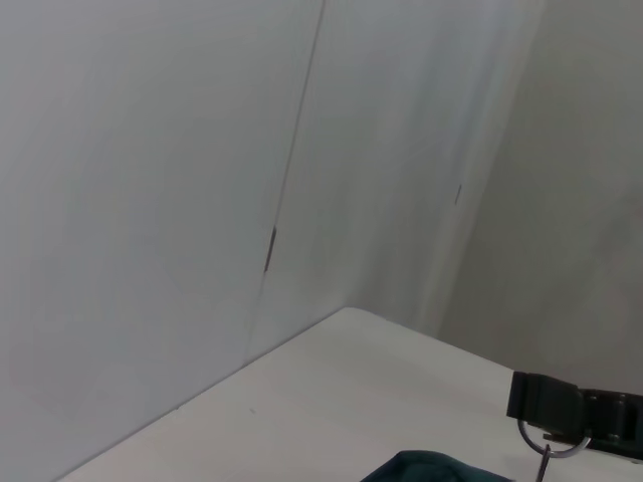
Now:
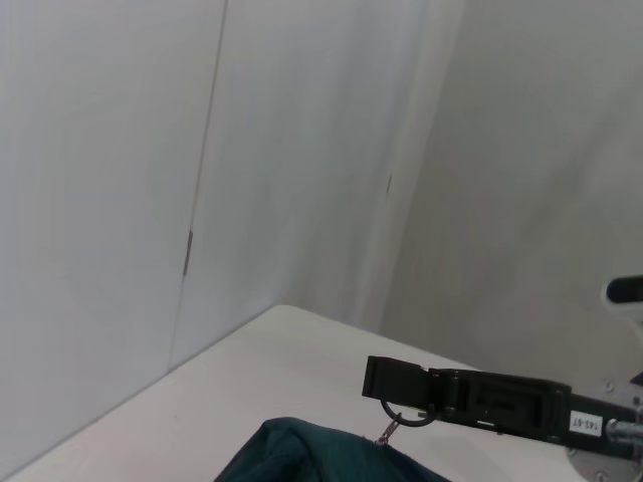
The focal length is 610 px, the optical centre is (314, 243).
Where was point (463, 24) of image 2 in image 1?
[540, 29]
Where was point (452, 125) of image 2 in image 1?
[524, 131]
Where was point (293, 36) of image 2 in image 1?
[381, 37]
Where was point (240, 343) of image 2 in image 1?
[312, 342]
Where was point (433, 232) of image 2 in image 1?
[499, 241]
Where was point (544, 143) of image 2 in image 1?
[621, 153]
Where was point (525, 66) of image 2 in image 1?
[605, 74]
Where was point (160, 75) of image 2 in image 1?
[258, 72]
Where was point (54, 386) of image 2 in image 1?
[145, 372]
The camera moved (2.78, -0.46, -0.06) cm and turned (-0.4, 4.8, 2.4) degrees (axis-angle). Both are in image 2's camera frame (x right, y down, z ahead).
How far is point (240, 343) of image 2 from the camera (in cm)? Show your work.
In image 1: (312, 342)
Lens distortion: small
Corrected for the turn = (312, 342) rotated by (0.4, -4.8, -2.4) degrees = (265, 339)
Parallax in x = 265 - 240 = 25 px
Pixels from centre = 265 - 314 = -49 px
Depth = (focal length · move right - pixels from centre · move ahead) / parallax = (610 · 2.78 - (-49) · (-0.06)) / 25 = (1695.8 - 2.94) / 25 = 1692.86 / 25 = 67.7 cm
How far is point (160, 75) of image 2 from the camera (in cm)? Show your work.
In image 1: (258, 72)
Lens distortion: small
Corrected for the turn = (258, 72) rotated by (0.4, -4.8, -2.4) degrees = (198, 69)
Parallax in x = 198 - 160 = 38 px
Pixels from centre = 198 - 314 = -116 px
Depth = (focal length · move right - pixels from centre · move ahead) / parallax = (610 · 2.78 - (-116) · (-0.06)) / 38 = (1695.8 - 6.96) / 38 = 1688.84 / 38 = 44.4 cm
